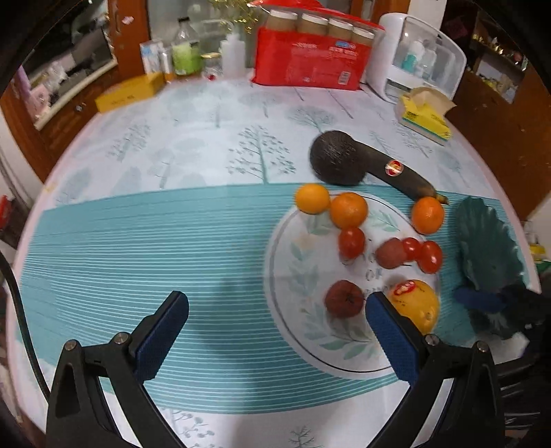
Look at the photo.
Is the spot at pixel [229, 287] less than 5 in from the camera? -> No
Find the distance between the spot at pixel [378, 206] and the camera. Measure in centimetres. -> I'd estimate 23.3 cm.
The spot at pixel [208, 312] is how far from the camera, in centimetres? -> About 16.1 cm from the camera.
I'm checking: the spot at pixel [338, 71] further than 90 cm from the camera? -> No
